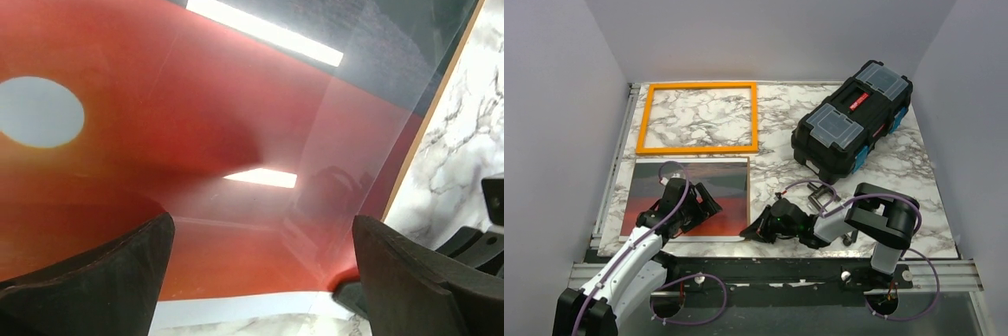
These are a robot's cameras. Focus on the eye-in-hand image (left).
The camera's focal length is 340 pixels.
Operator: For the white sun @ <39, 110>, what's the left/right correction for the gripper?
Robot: 7.6cm left.
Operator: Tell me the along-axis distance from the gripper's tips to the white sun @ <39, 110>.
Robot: Approximately 1.1cm.
